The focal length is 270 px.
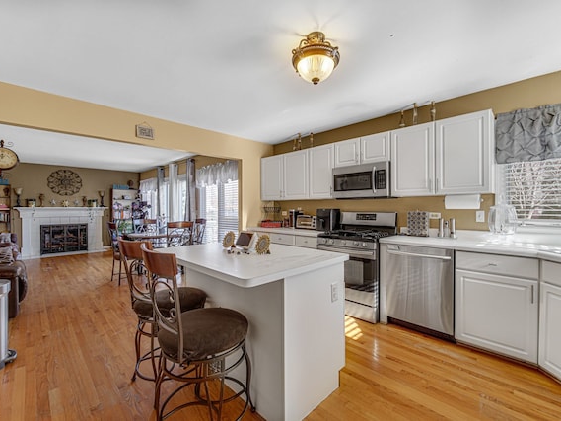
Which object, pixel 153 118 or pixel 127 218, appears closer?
pixel 153 118

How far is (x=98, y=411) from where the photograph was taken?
1.70 meters

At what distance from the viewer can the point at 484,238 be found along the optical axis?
2656mm

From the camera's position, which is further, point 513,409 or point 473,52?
point 473,52

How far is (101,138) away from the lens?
3.19 m

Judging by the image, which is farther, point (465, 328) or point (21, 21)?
point (465, 328)

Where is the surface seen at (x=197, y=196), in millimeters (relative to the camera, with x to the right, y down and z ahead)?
(-1855, -309, 6176)

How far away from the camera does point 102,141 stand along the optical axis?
16.0 ft

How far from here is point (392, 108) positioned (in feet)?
10.7

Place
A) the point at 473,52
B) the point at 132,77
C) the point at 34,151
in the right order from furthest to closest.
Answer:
the point at 34,151, the point at 132,77, the point at 473,52

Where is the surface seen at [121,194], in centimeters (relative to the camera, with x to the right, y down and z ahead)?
(-501, -50, 873)

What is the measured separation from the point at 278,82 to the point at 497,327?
111 inches

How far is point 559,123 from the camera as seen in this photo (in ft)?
7.58

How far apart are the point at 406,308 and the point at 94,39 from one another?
137 inches

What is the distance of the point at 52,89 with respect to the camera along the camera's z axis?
2723mm

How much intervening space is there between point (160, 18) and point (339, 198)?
2741 mm

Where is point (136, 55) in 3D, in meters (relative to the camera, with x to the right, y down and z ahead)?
(-1.13, -1.22, 2.17)

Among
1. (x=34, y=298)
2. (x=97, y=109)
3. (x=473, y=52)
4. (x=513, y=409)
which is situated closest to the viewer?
(x=513, y=409)

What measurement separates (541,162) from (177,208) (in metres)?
6.61

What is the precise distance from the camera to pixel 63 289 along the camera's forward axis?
4.31 metres

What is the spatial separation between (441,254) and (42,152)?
24.8 ft

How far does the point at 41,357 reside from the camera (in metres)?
2.34

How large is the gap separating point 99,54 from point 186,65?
647mm
